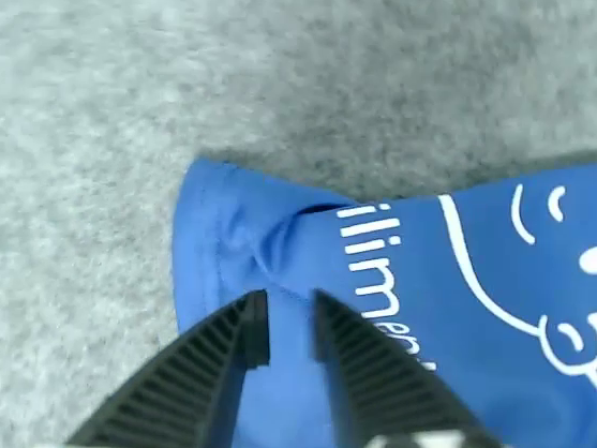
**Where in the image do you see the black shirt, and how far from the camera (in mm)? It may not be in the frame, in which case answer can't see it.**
can't see it

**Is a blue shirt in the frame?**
yes

